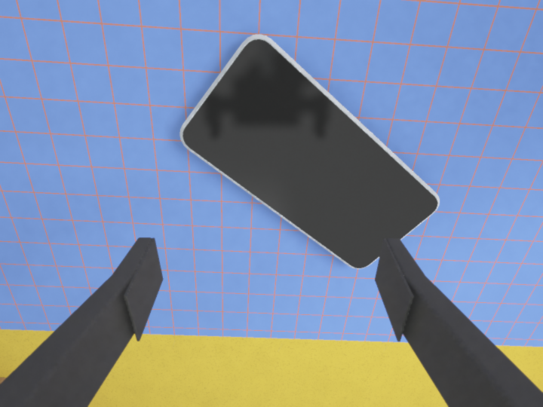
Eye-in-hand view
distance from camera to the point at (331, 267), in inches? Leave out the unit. 10.0
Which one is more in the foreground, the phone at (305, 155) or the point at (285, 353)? phone at (305, 155)
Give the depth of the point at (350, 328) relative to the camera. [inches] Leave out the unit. 11.3
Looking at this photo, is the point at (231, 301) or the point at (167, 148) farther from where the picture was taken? point at (231, 301)
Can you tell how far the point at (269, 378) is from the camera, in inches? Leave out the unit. 51.8
